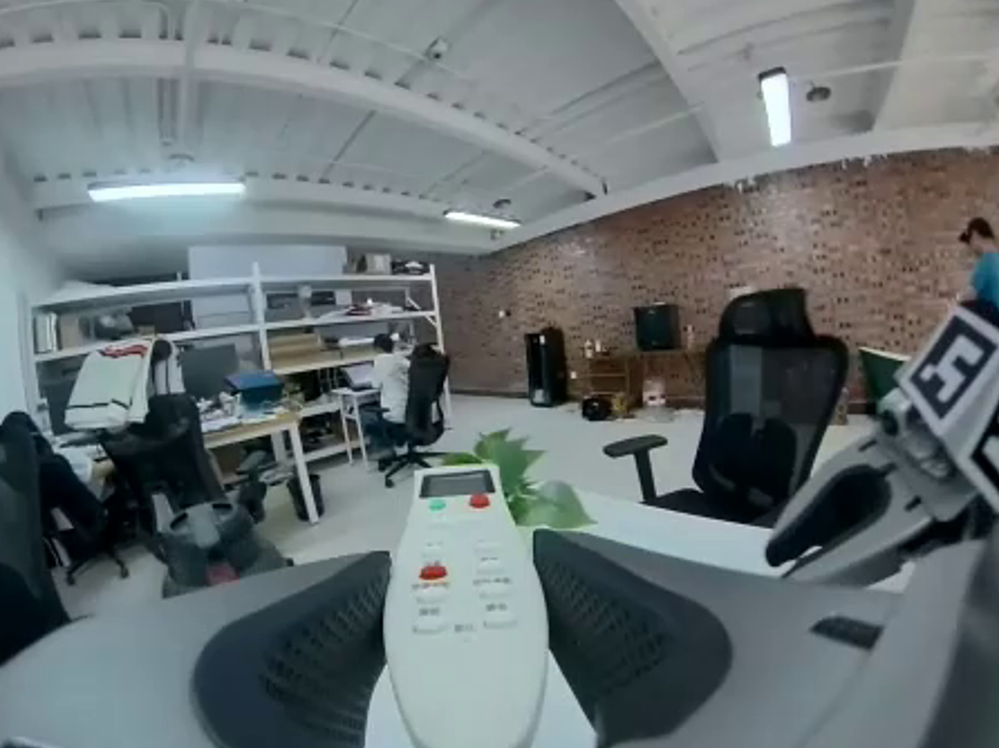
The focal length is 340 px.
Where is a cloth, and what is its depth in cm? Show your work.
Location: (393, 368)
Edges: (390, 354), (390, 419)
Size in the image = 419 - 354 = 65 px
Physical size ~ 52.1 cm
Depth = focal length * physical size / size in the image = 340 * 52.1 / 65 = 272.5 cm
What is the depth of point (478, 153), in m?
2.976
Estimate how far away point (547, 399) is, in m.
4.660
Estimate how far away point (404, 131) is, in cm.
247.1
